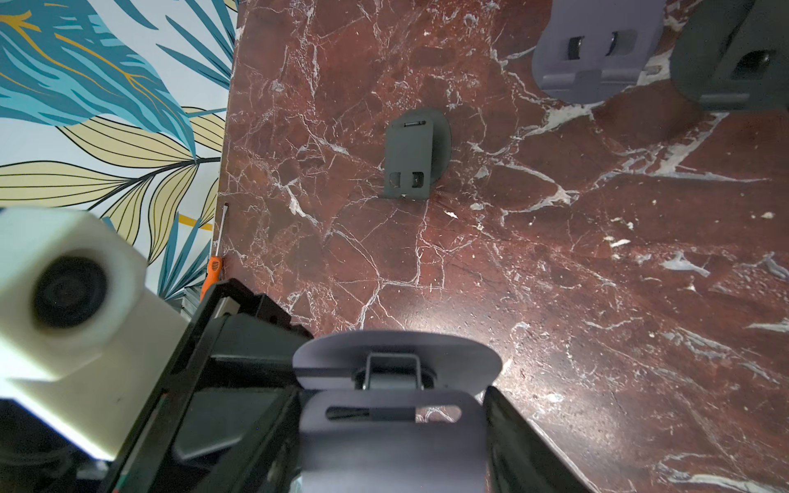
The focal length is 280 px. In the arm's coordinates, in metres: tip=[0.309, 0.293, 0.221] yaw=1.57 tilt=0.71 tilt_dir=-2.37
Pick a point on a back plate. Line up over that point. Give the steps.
Back plate: at (393, 431)
Spot straight below the gripper: (389, 401)
Offset right in the picture ≈ 0.007 m
Offset up in the picture ≈ -0.003 m
Picture right, in the arm's axes = (cos(yaw), sin(yaw)) = (cos(1.57), sin(1.57)) = (0.001, 1.000)
Picture up, in the arm's axes = (-sin(yaw), cos(yaw)) = (-1.000, 0.001)
Move = offset right × picture right + offset up × picture up = 0.007 × (0.001, 1.000) + (-0.003) × (-1.000, 0.001) = (0.003, 0.007) m
Goal = tip + move = (0.309, 0.293) + (0.003, 0.007) = (0.312, 0.300) m
Length of the move = √(0.003² + 0.007²) = 0.008 m
Lined up to begin with (within 0.02 m)? 0.008 < 0.02, so yes
